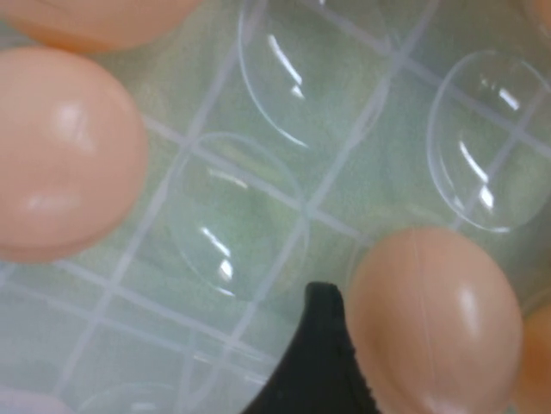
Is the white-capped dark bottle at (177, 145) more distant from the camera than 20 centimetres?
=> white-capped dark bottle not found
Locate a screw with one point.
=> not in view
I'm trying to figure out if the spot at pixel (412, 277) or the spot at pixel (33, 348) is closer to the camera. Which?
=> the spot at pixel (412, 277)
